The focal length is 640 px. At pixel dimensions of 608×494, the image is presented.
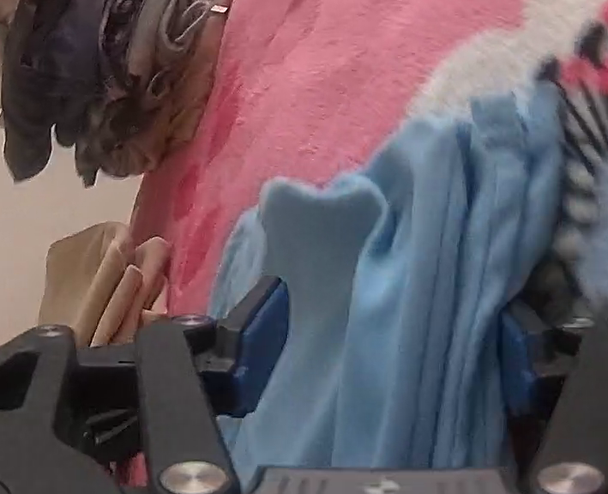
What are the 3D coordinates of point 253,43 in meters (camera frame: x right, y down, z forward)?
(-0.035, -0.134, 0.410)

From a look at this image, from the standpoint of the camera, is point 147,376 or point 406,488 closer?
point 406,488

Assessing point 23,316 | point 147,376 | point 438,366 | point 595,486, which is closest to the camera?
point 595,486

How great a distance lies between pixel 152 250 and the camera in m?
0.439

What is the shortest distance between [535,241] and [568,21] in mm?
59

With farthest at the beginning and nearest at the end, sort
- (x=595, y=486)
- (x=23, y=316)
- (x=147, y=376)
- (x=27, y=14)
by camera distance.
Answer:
(x=23, y=316) > (x=27, y=14) > (x=147, y=376) > (x=595, y=486)

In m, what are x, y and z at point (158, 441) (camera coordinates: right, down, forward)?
(-0.017, 0.023, 0.071)

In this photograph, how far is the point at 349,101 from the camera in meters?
0.244

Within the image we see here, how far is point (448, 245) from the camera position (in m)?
0.127

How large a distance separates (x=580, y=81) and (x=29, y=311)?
4.417 feet

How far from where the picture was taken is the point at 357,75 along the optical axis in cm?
24.5

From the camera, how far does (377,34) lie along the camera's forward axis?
0.783 feet

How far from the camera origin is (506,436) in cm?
12.1

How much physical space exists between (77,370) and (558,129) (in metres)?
0.107

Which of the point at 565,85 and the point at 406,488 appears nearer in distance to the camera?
the point at 406,488

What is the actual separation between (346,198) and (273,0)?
27.9 centimetres

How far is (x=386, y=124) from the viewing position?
0.211 meters

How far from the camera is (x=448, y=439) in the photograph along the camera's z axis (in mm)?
119

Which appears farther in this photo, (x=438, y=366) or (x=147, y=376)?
(x=438, y=366)

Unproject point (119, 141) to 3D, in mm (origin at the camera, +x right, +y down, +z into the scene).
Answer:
(-156, -84, 516)

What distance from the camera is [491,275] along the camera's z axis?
0.122 metres

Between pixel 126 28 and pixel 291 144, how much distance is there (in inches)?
10.82

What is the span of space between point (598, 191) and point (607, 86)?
2.4 cm
